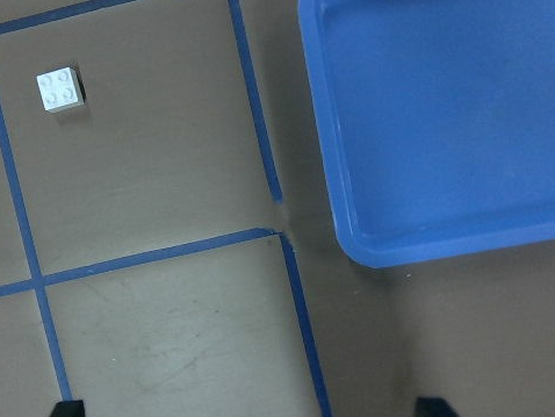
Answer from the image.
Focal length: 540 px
Break down the path from the hand to the blue tray at (x=441, y=47) into its three gripper-frame parts. Round it.
19cm right, 17cm up and 35cm forward to get there.

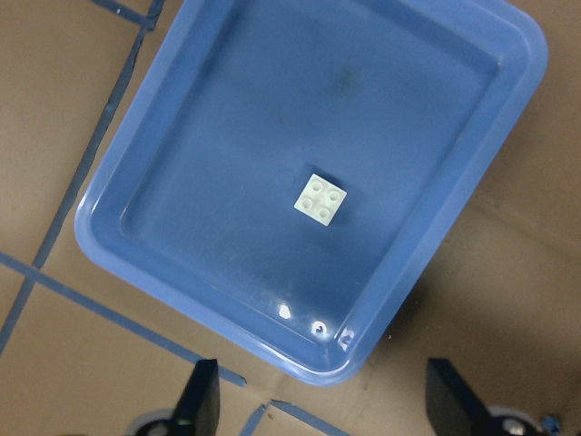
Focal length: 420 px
Break down the path from the hand to the blue tray at (x=392, y=99) into its three gripper-frame parts. Round it.
7cm right, 14cm up and 21cm forward to get there.

